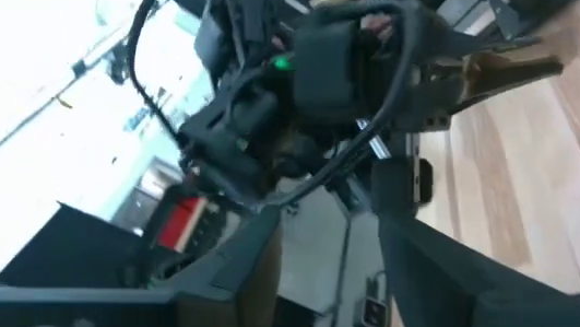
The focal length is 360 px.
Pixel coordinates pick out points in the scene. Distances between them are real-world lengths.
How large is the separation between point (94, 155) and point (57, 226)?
280.0 cm

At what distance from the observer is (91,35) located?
3.623 meters

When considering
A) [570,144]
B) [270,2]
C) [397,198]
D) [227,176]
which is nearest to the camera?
[397,198]

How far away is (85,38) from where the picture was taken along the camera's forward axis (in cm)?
360.0

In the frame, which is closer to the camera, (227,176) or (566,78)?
(227,176)

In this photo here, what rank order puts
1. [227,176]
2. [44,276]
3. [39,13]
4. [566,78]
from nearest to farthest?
1. [227,176]
2. [566,78]
3. [44,276]
4. [39,13]

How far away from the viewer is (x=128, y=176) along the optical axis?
4375mm

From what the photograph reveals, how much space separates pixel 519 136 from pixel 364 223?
2.076 m

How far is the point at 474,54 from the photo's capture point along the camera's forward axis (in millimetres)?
195

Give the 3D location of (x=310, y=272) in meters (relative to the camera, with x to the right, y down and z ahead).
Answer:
(0.171, 0.881, 2.871)

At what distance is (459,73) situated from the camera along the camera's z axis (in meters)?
0.198

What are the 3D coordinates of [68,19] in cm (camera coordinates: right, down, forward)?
(-210.1, -136.9, 334.0)

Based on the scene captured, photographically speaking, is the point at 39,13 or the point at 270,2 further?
the point at 39,13

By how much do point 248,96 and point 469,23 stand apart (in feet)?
2.416

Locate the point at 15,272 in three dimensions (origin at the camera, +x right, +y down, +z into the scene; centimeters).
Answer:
(-116.7, 46.5, 152.4)

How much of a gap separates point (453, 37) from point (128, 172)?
4679mm

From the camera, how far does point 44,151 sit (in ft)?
13.253

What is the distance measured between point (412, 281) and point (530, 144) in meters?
0.491

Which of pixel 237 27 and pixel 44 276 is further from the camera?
pixel 44 276

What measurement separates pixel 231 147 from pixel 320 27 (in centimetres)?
9.7

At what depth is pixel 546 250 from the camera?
1.236ft

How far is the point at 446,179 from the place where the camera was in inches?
23.23

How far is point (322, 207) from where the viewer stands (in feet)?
10.953
